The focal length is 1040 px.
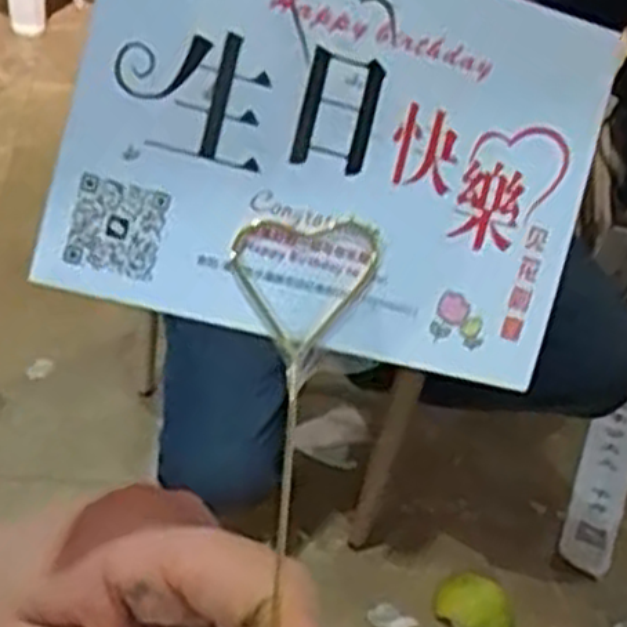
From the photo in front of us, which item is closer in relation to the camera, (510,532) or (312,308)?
(312,308)

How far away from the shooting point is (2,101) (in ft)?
6.455

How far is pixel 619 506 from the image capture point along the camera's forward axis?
151.0cm

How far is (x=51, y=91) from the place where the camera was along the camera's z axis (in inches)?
77.02

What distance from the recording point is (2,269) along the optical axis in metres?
1.625

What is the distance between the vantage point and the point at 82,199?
7.69 inches

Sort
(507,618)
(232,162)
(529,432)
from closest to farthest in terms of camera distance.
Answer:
(232,162) < (507,618) < (529,432)

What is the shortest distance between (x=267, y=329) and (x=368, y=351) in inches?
0.90

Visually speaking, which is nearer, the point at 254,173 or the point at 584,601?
the point at 254,173

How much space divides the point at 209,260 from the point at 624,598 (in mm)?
1334

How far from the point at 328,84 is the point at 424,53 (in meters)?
0.022

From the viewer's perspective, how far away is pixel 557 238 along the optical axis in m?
0.231

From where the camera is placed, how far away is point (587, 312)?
3.881 feet

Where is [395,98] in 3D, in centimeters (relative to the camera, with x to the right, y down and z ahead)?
(1.7, -4.4, 21.4)

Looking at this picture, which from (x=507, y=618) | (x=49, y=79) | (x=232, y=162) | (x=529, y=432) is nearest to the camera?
(x=232, y=162)

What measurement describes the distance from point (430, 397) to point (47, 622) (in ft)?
3.479

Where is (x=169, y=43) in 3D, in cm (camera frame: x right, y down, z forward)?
(-2.8, -5.2, 19.8)

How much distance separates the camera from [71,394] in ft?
4.973

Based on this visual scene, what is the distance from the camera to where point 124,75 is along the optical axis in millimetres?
197

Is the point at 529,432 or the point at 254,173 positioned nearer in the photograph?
the point at 254,173

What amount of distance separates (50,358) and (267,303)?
4.528 ft

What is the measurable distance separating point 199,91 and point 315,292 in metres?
0.046

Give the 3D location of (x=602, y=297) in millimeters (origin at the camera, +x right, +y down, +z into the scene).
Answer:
(327, -18, 1193)
